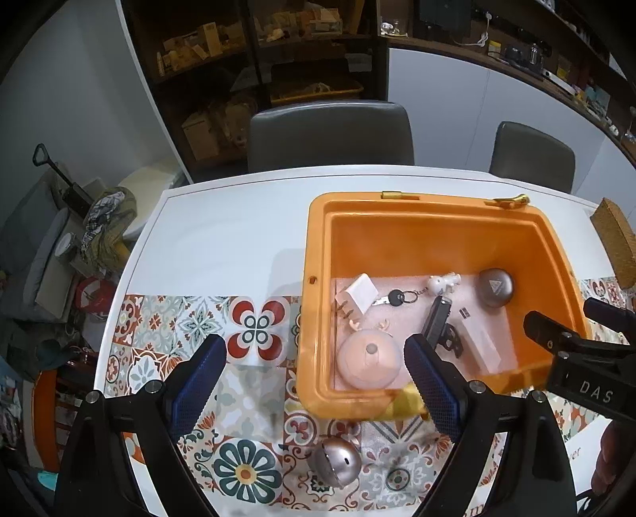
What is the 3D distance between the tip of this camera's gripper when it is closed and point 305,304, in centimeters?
4.6

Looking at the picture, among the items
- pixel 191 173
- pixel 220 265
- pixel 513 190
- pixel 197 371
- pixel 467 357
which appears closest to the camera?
pixel 197 371

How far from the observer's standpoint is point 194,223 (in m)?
0.449

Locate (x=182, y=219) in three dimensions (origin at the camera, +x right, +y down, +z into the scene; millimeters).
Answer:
(-284, -109, 461)

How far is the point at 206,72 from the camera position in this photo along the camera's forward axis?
857 mm

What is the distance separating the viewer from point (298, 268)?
36.6 centimetres

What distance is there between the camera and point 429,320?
10.33 inches

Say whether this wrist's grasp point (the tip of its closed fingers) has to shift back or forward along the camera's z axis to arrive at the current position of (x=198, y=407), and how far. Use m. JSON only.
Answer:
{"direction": "back", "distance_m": 0.052}

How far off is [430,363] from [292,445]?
0.239m

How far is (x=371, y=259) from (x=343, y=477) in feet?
0.848

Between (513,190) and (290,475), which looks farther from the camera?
(513,190)

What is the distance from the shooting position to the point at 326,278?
0.195 metres

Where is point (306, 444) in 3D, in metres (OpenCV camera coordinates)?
(-0.010, 0.205, 0.237)

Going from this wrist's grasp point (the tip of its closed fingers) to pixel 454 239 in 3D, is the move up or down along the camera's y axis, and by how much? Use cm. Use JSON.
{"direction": "up", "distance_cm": 7.1}

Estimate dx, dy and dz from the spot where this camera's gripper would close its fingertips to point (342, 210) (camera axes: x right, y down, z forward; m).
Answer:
(0.027, -0.094, 0.105)

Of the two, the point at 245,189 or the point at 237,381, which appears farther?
the point at 245,189

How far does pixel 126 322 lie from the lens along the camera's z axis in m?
0.344

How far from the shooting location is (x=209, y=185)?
1.679 ft

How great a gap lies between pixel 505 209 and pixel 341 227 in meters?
0.193

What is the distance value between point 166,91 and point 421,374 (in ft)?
3.752

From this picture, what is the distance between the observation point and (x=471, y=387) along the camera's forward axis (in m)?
0.068

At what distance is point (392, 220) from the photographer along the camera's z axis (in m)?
0.235

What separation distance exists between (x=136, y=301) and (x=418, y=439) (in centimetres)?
50.0

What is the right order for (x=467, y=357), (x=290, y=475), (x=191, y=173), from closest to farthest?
(x=290, y=475) < (x=467, y=357) < (x=191, y=173)

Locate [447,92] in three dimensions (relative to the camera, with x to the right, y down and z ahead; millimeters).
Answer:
(465, -622, 592)

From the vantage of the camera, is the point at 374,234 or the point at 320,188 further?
the point at 320,188

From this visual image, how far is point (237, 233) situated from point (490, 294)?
41.8 centimetres
